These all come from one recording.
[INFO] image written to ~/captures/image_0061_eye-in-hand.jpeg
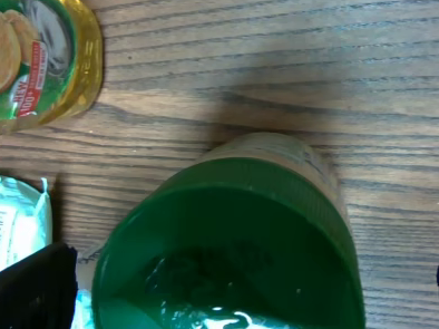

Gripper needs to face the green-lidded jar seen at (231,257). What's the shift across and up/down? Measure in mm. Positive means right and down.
-8, -12
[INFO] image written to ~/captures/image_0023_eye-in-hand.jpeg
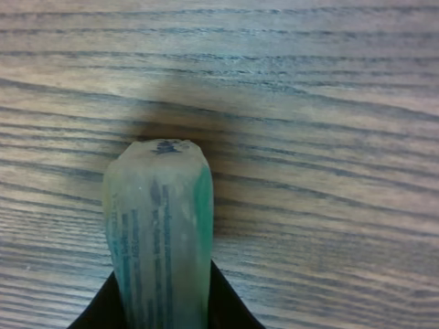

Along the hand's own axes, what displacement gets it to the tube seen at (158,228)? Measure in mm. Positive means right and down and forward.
-4, -29, -17
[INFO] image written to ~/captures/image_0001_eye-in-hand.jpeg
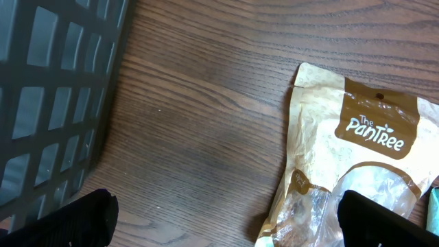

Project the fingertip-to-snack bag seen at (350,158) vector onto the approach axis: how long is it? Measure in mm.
95
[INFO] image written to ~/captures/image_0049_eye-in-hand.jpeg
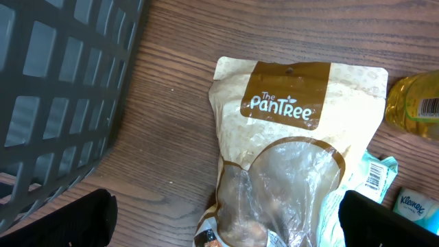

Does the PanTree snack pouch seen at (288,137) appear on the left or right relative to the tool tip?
right
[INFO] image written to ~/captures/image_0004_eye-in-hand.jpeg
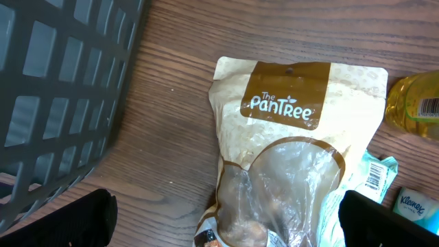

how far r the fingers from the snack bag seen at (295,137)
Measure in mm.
121
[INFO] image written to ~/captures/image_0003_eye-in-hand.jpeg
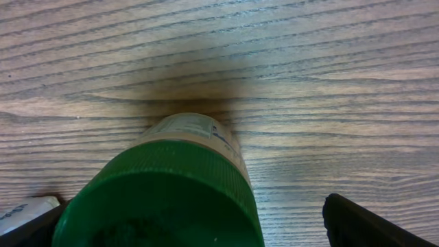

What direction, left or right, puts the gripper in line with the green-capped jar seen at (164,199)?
left
